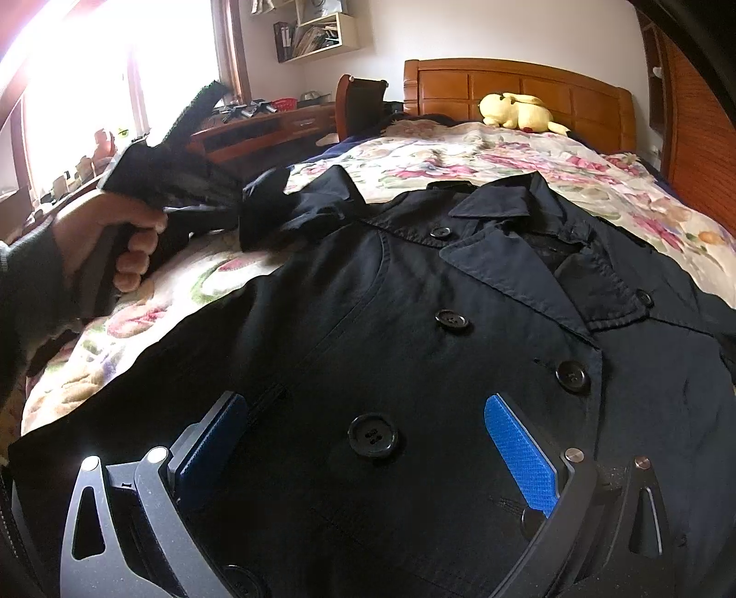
Q1. which is nearer, the floral bedspread at [529, 156] or the wooden desk at [272, 126]
A1. the floral bedspread

Q2. Planning a pinch grasp on the large black button at [373, 434]: how wide is it? In centimetres, please. Round it.
A2. 3 centimeters

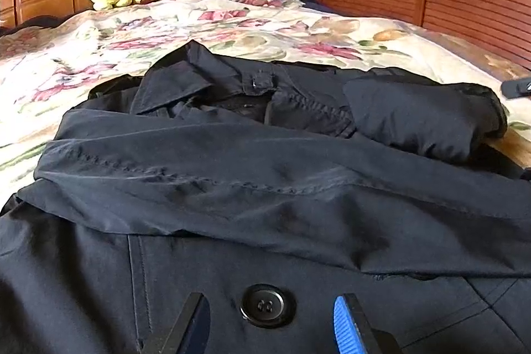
Q3. which is nearer, the button at [264, 305] or the black coat at [281, 234]
A3. the button

Q4. Planning a pinch grasp on the button at [264, 305]: how wide is it? In centimetres, please. Round it.
A4. 2 centimeters

